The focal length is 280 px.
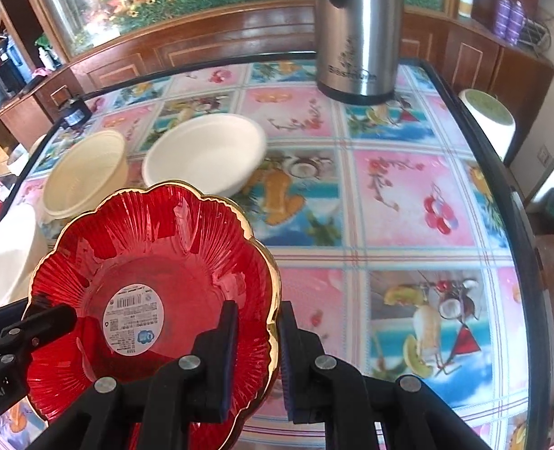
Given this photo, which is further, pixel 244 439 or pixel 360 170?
pixel 360 170

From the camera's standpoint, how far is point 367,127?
33.3cm

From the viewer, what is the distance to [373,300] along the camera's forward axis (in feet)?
0.715

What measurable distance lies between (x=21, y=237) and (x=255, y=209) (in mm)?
338

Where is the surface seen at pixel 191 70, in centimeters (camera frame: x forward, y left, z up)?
(47.0, 16.2, 30.7)

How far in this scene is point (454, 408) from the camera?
0.156 metres

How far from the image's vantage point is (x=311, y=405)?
2.52 inches

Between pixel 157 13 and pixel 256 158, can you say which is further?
pixel 157 13

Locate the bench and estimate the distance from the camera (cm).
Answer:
(409, 202), 26.6 cm

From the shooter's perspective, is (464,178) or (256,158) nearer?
(256,158)

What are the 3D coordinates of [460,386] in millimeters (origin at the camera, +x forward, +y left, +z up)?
(165, -156, -130)

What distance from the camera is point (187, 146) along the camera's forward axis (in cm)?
30.5

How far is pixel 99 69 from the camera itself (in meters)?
0.996

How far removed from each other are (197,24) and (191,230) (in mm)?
1127

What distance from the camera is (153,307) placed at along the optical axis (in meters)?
0.145

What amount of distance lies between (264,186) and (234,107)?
16.6 centimetres

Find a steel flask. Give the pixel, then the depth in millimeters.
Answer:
[355, 21], 268 millimeters

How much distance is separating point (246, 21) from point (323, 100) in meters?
0.837

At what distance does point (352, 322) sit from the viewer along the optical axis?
0.689 feet
